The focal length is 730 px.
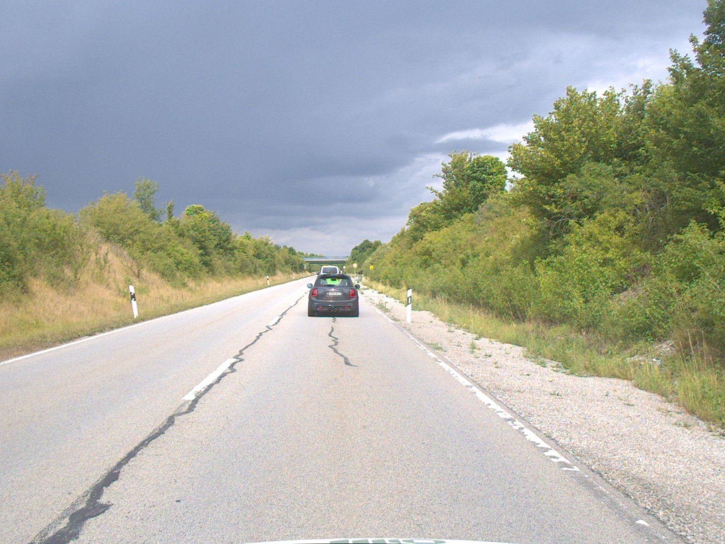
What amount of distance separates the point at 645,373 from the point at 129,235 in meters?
40.0

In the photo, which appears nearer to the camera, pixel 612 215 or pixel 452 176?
pixel 612 215

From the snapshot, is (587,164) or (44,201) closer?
(587,164)

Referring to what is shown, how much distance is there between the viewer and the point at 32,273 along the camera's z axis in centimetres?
2647

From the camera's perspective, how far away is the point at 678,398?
10362 mm

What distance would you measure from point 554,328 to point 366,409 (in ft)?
36.2

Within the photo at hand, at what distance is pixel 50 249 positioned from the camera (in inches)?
1213

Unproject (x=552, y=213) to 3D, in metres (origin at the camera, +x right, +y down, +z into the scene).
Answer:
(6.58, -1.95, 25.51)

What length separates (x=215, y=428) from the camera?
23.4 feet

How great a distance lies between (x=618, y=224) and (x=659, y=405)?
13901 mm

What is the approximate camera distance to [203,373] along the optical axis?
35.9 ft

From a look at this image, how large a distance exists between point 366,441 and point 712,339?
7.82 meters

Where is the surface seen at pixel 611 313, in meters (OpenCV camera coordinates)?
(5.27, 0.84, 15.62)

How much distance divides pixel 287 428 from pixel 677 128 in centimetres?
1305

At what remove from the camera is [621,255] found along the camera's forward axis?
1894 centimetres

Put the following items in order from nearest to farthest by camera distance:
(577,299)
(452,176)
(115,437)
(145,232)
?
(115,437) < (577,299) < (145,232) < (452,176)

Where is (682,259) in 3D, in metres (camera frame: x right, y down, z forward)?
(6.14, -0.22, 14.16)

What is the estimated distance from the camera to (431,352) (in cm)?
1396

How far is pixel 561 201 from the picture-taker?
78.4 ft

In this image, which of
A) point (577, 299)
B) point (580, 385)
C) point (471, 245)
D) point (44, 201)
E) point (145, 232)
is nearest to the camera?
point (580, 385)

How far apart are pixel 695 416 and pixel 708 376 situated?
1.32m

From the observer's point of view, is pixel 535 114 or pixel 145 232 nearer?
pixel 535 114

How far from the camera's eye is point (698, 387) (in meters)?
10.2
